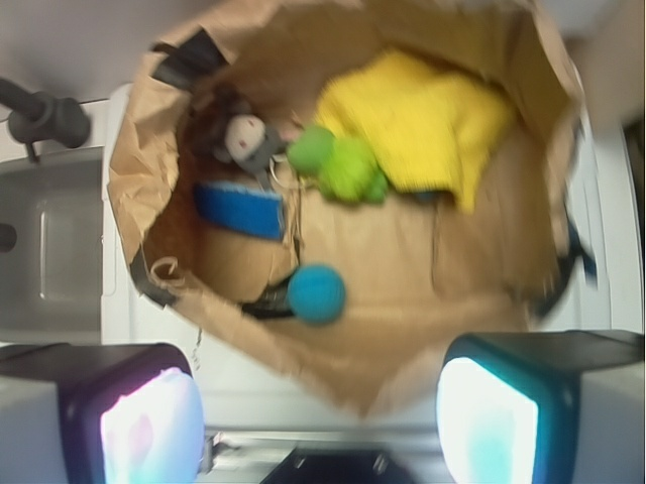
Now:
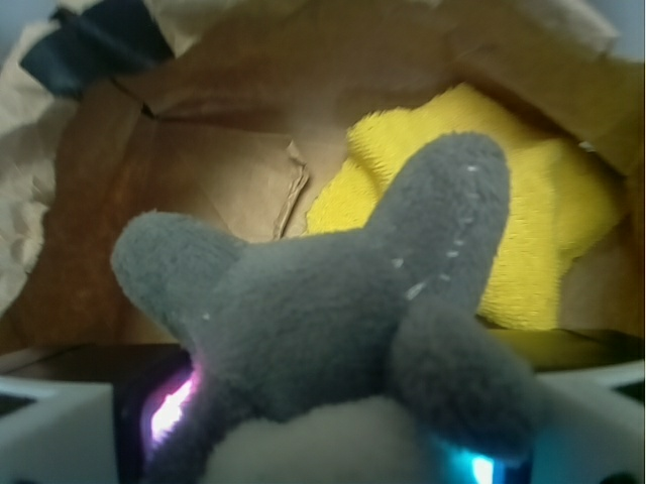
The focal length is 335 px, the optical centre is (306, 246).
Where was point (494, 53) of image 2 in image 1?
[404, 28]
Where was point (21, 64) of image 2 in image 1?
[153, 76]
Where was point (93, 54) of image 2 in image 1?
[190, 68]
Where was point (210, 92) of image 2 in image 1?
[230, 92]
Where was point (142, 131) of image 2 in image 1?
[189, 127]
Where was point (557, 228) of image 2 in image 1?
[471, 126]
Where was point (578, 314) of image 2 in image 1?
[505, 181]
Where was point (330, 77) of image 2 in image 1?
[307, 65]
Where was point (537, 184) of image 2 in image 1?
[450, 100]
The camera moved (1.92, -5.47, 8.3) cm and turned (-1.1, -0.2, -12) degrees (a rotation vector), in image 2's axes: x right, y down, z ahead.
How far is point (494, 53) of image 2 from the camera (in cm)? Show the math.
Same point in image 1: (404, 28)
Lens distortion: too large to triangulate
Estimated depth: about 12.8 cm
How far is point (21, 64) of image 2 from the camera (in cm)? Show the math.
Same point in image 1: (153, 76)
Lens distortion: too large to triangulate
Estimated depth: about 7.9 cm
